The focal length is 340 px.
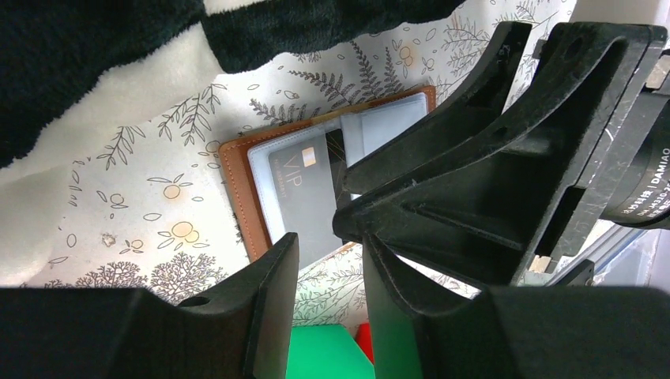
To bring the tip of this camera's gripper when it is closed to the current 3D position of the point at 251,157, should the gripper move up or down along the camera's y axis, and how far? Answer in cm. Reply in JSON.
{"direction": "up", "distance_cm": 3.9}

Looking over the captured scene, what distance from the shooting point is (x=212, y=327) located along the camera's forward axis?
0.05 meters

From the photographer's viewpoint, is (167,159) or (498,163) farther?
(167,159)

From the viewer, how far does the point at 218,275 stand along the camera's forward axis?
0.22 meters

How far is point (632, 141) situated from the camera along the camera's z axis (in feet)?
0.38

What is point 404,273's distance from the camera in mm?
94

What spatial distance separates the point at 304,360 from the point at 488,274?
14.4 centimetres

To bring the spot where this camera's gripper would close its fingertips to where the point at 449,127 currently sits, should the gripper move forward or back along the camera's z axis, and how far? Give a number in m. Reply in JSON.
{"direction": "forward", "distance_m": 0.028}

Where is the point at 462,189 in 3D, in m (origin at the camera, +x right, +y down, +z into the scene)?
(0.052, -0.002, 0.140)

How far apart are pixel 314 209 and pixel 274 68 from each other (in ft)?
0.29

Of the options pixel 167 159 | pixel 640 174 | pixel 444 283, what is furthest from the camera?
pixel 444 283

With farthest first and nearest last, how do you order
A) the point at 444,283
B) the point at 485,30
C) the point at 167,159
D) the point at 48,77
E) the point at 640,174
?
the point at 444,283
the point at 485,30
the point at 167,159
the point at 640,174
the point at 48,77

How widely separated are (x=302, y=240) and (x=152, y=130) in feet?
0.36

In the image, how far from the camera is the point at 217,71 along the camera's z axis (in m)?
0.12

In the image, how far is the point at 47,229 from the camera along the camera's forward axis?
12.0 centimetres

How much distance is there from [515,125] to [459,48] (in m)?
0.16

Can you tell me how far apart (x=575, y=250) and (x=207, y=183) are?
0.18 m

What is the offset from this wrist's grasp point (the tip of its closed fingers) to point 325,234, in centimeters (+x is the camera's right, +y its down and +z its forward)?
(-0.6, 0.9, 8.4)

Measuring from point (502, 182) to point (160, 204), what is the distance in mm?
173

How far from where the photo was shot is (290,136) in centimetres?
19.9

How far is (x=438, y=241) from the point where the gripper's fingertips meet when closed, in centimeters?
4.8

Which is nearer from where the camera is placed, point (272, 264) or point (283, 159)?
point (272, 264)

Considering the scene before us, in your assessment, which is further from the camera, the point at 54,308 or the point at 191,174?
the point at 191,174

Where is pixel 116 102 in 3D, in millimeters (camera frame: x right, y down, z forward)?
(-69, -28, 105)

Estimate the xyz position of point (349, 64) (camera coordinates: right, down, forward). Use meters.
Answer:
(0.008, -0.081, 0.213)

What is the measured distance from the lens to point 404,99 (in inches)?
9.38

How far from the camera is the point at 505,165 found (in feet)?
0.43
